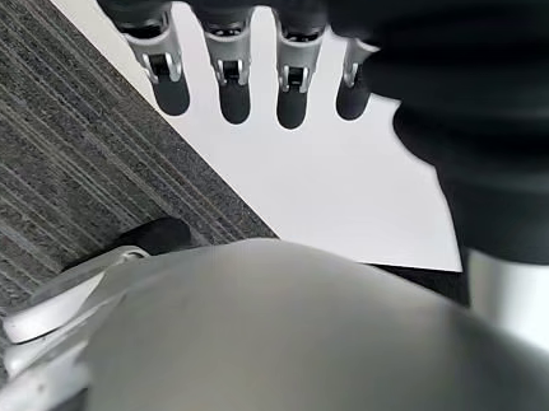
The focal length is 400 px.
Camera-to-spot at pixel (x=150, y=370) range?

Approximately 9.2 cm.

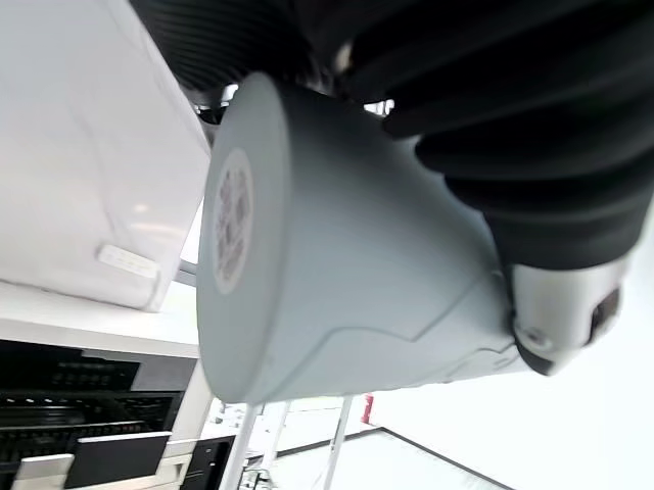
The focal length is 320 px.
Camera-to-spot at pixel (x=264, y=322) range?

Approximately 6.3 cm.

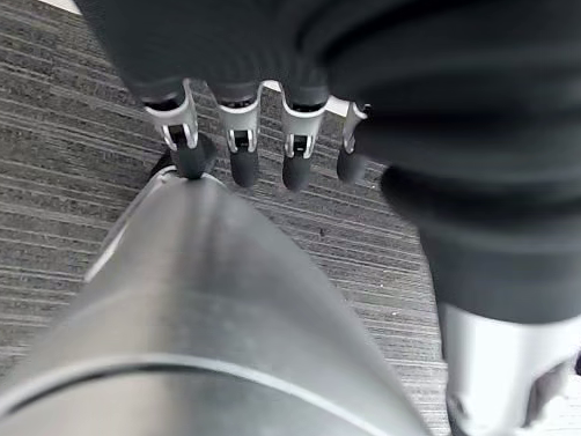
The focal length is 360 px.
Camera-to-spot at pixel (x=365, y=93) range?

Approximately 6.6 cm.

